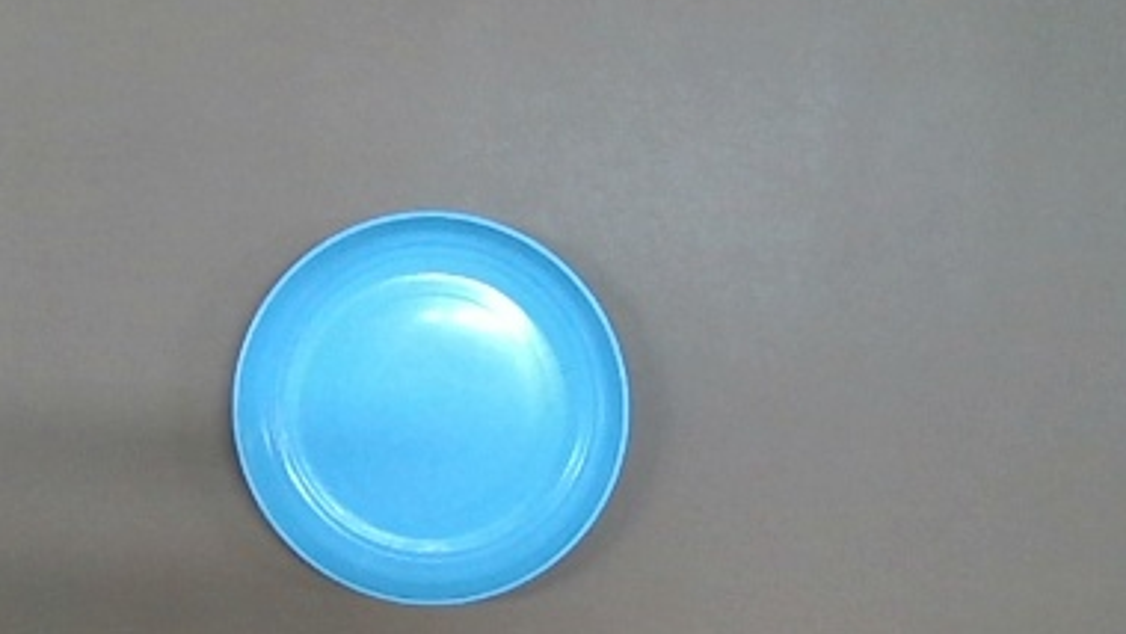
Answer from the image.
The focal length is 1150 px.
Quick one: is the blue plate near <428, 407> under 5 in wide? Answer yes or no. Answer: No
